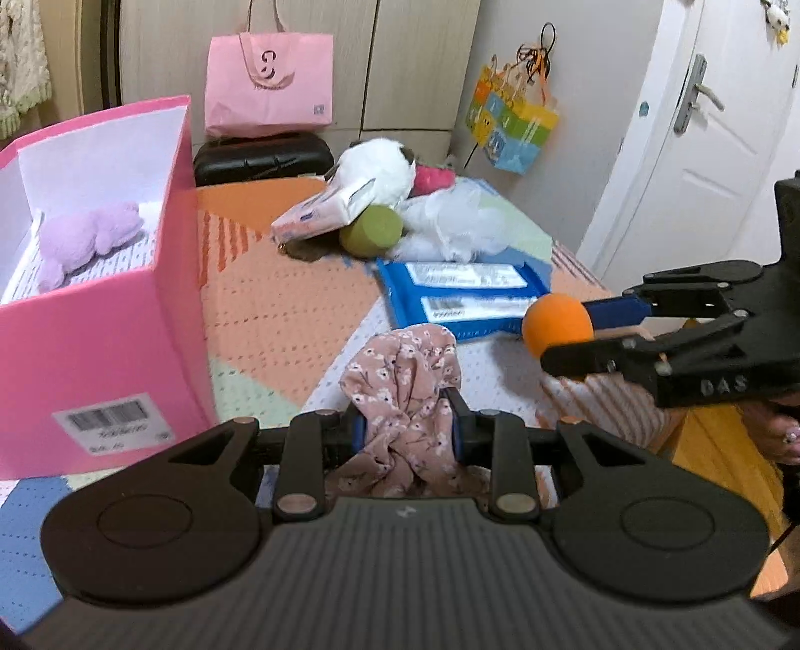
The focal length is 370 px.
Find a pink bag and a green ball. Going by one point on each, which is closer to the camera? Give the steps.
Pink bag: at (268, 84), depth ≈ 73.1 cm
Green ball: at (376, 231), depth ≈ 27.3 cm
Depths: 27.3 < 73.1
Closer: green ball
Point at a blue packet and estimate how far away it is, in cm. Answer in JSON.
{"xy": [476, 301], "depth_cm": 25.0}
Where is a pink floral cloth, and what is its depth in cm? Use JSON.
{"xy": [395, 380], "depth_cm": 13.6}
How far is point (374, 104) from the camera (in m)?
1.014
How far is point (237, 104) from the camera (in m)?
0.718
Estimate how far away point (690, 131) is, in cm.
64.7
